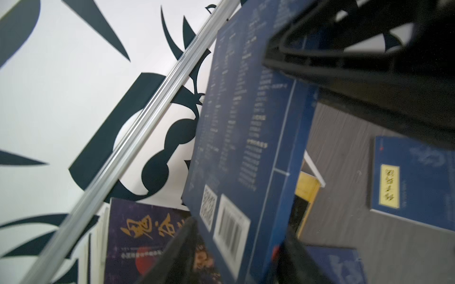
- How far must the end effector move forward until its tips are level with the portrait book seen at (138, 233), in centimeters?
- For the fingertips to be even with the portrait book seen at (138, 233), the arm must advance 7.8 centimeters.
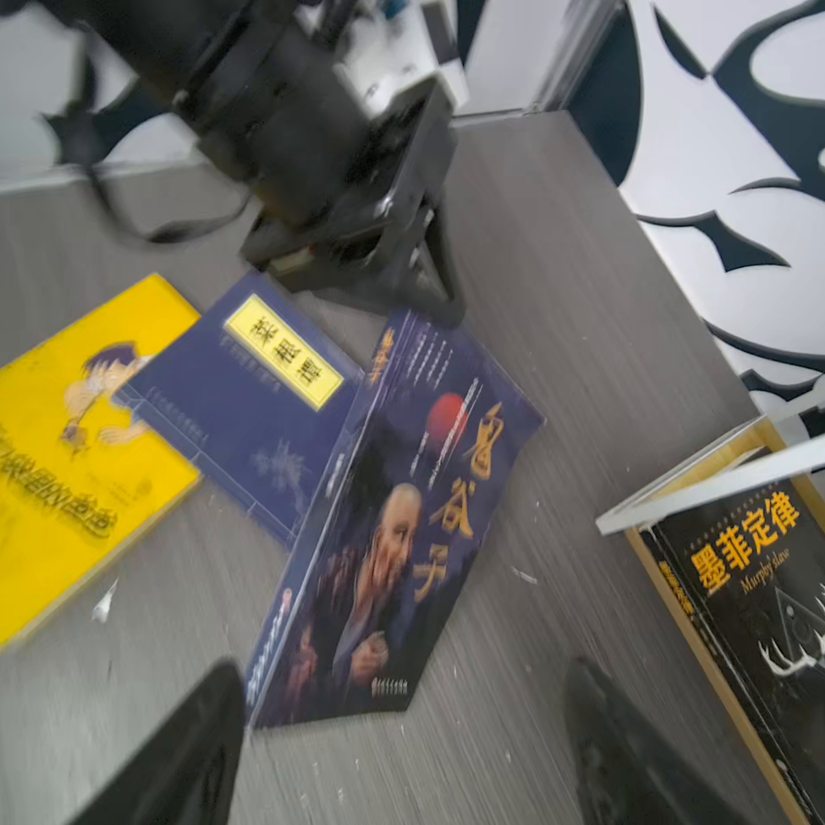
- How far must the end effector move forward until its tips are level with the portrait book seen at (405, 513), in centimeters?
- For the fingertips to be even with the portrait book seen at (405, 513), the arm must advance 14.9 centimeters.
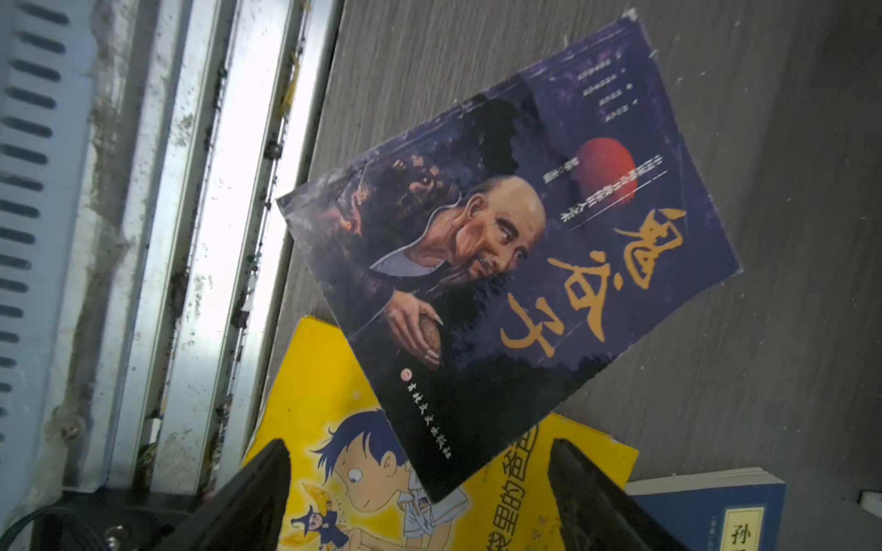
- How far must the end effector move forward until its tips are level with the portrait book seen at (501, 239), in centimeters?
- For the fingertips to be even with the portrait book seen at (501, 239), the arm must advance 8.6 centimeters.
